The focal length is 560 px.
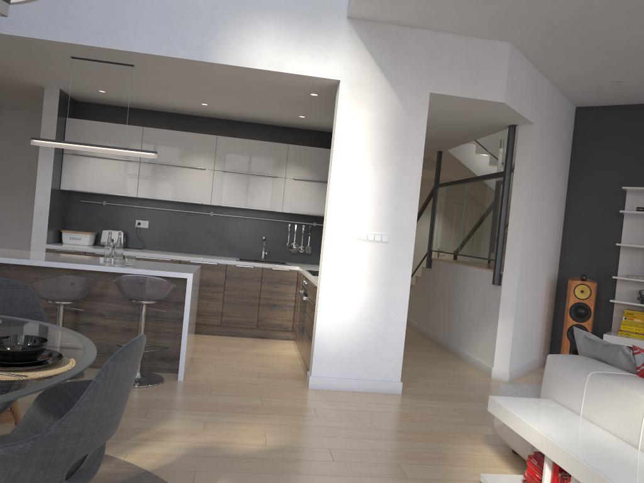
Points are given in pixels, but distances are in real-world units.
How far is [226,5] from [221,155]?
227 cm

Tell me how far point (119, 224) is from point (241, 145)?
5.68ft

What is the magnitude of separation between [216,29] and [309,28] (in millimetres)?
728

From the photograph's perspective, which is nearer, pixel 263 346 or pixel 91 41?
pixel 91 41

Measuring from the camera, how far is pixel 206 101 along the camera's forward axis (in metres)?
5.80

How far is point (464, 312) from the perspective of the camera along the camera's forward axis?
6322 mm

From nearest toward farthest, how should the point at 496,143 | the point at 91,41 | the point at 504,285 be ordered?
the point at 91,41
the point at 504,285
the point at 496,143

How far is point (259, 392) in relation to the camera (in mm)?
4277

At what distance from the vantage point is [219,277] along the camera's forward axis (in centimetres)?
617

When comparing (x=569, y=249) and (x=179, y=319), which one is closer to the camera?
(x=179, y=319)

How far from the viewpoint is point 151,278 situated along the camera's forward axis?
4097mm

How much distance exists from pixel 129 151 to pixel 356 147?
6.20 ft

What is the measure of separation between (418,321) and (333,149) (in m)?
4.04

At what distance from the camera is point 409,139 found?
4.57m

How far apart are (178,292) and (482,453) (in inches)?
102

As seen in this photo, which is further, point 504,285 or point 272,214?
point 272,214

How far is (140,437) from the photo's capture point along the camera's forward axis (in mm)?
3208

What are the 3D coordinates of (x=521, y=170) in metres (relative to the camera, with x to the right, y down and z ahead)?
(1.93, -0.69, 5.42)

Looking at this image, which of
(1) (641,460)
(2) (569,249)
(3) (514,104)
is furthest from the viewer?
(2) (569,249)

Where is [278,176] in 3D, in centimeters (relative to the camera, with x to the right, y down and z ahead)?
(-51, -76, 650)

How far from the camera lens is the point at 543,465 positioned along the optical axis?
8.68ft

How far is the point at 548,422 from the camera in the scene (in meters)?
2.60

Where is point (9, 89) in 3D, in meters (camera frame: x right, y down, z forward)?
(-3.47, -1.69, 6.19)
